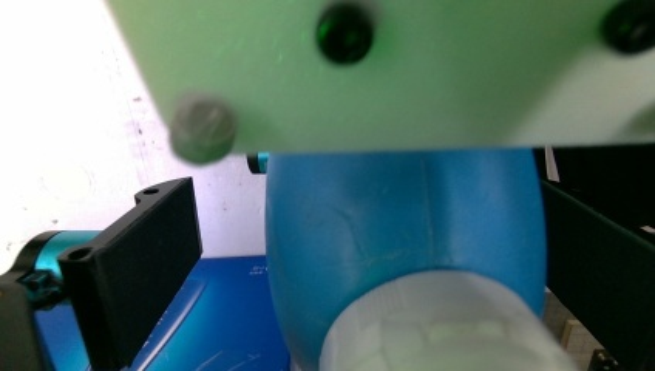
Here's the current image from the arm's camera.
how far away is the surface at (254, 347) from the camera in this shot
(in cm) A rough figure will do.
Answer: 25 cm
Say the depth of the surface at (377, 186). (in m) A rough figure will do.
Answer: 0.06 m
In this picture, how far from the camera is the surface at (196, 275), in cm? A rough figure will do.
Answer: 35 cm
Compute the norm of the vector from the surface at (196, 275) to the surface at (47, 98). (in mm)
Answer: 225 mm
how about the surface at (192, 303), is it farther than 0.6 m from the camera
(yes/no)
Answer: no
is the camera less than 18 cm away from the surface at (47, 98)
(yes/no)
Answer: no
